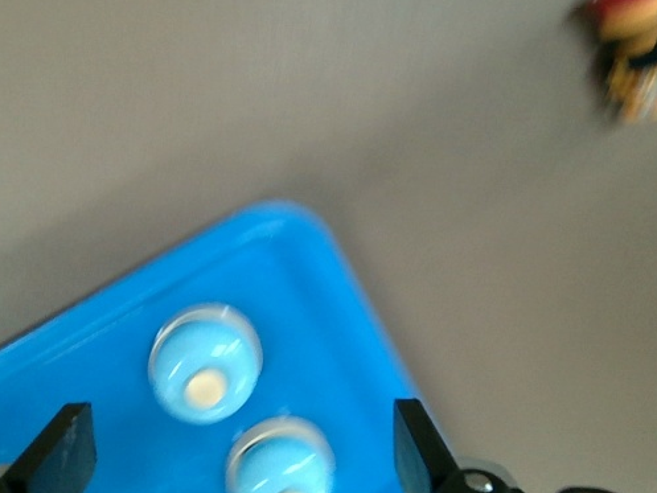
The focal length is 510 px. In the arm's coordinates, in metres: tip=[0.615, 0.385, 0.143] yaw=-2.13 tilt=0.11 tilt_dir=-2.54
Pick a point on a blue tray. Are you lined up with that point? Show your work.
Blue tray: pixel (269, 262)
Where the gripper would land: (232, 287)
Error right in the picture ≈ 0.022 m
Error up in the picture ≈ 0.015 m
Picture right, in the arm's axes = (cos(yaw), sin(yaw)) = (cos(-2.13), sin(-2.13)) = (-0.531, -0.848)
Picture up, in the arm's axes = (-sin(yaw), cos(yaw)) = (0.848, -0.531)
Move = error right × picture right + error up × picture up = 0.022 × (-0.531, -0.848) + 0.015 × (0.848, -0.531) = (0.001, -0.027) m
Goal = tip + move = (0.615, 0.385) + (0.001, -0.027) = (0.616, 0.358) m
Distance to move = √(0.001² + (-0.027)²) = 0.027 m
Lined up (within 0.02 m)? 0.027 ≥ 0.02, so no
